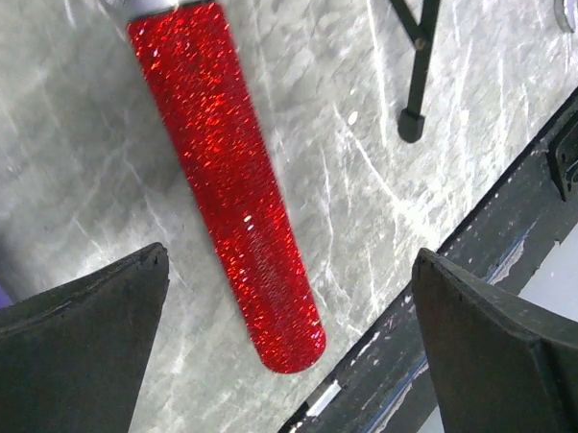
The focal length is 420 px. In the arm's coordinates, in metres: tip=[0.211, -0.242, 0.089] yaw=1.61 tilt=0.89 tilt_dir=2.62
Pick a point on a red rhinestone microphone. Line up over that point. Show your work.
Red rhinestone microphone: at (180, 27)
Spot straight below the gripper: (234, 227)
Offset right in the image ≈ -0.027 m
Offset up in the image ≈ 0.080 m
Image right, in the arm's axes = (cos(yaw), sin(yaw)) = (cos(1.61), sin(1.61)) = (-0.039, 0.999)
Image up, in the arm's axes = (-sin(yaw), cos(yaw)) = (-0.999, -0.039)
Move = offset right × image right + offset up × image up = -0.027 × (-0.039, 0.999) + 0.080 × (-0.999, -0.039) = (-0.079, -0.030) m
Goal = tip + move = (0.211, -0.242) + (-0.079, -0.030) = (0.132, -0.272) m
Distance to move = √((-0.079)² + (-0.030)²) = 0.085 m
Lined up to begin with (within 0.02 m)? 0.085 ≥ 0.02, so no
